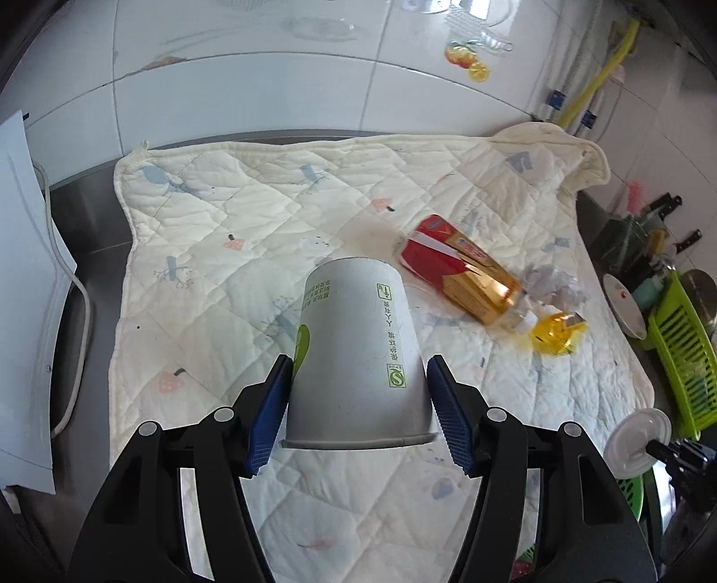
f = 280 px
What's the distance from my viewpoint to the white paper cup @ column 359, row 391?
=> 9cm
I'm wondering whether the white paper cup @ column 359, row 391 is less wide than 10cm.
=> Yes
